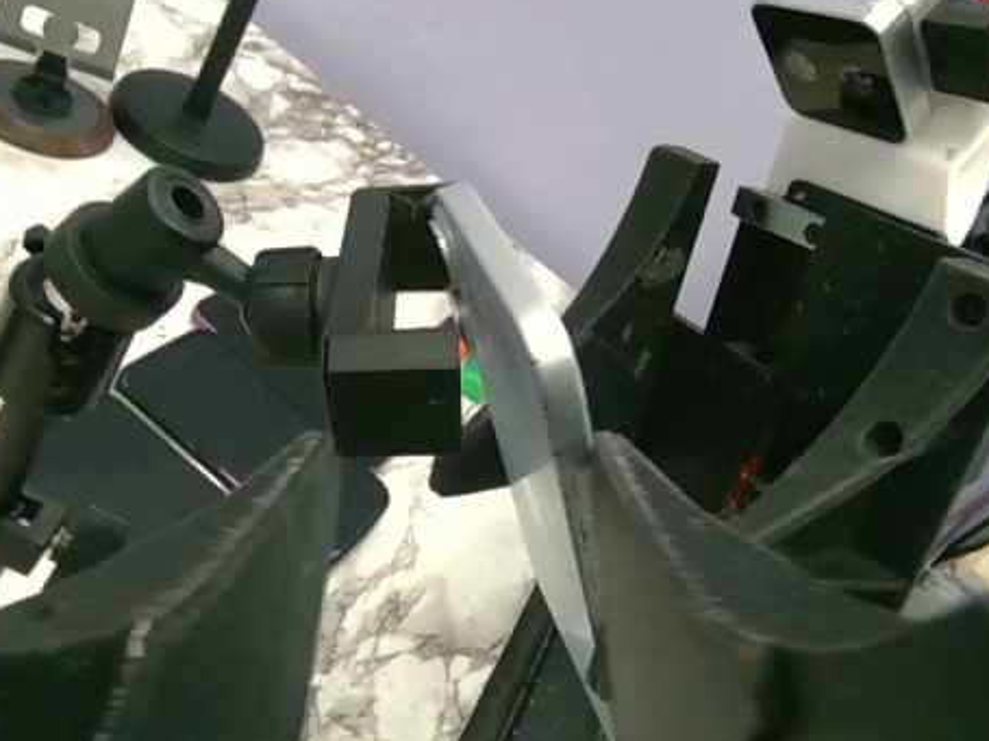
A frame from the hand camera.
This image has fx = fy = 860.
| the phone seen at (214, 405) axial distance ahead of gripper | 19 cm |
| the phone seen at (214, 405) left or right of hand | Left |
